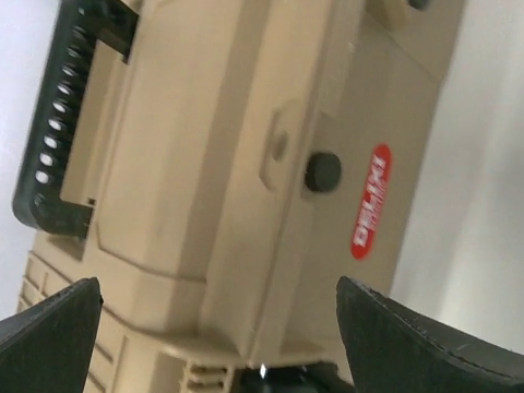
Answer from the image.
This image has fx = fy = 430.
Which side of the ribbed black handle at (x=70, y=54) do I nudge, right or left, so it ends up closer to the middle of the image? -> left
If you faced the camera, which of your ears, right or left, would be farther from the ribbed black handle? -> left
